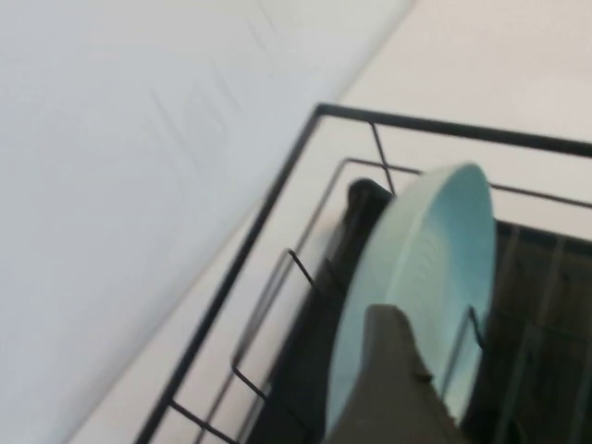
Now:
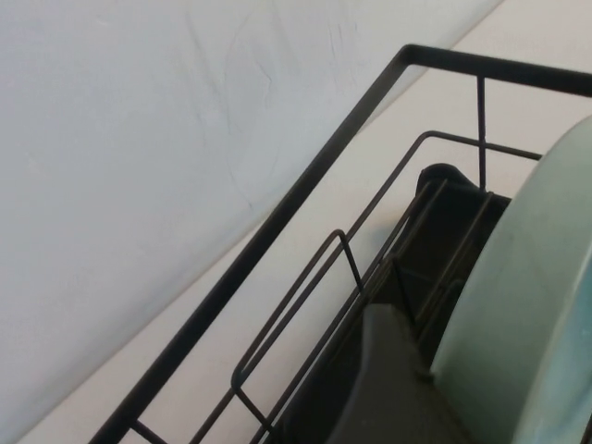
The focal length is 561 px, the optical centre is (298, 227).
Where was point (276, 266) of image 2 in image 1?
[250, 269]
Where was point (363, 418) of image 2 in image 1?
on the gripper
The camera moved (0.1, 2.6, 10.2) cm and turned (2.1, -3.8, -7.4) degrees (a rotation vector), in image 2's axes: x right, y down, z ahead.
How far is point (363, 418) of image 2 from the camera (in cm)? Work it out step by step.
Same point in image 1: it moves with the camera, so can't triangulate
Estimated depth: about 7.1 cm
